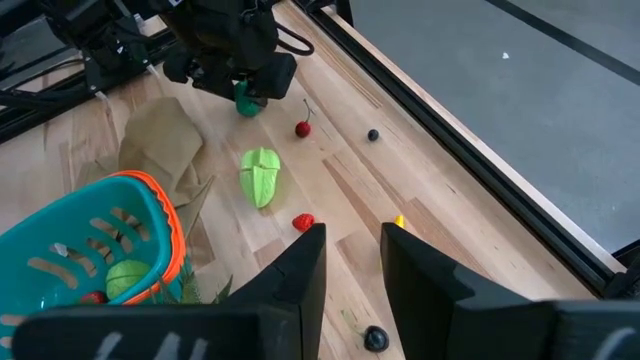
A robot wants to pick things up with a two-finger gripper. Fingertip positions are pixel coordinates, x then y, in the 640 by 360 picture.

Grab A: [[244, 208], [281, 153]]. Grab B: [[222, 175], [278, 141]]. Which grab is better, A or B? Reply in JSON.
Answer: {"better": "A", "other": "slips"}

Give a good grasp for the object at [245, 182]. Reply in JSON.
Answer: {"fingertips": [[244, 207], [279, 153]]}

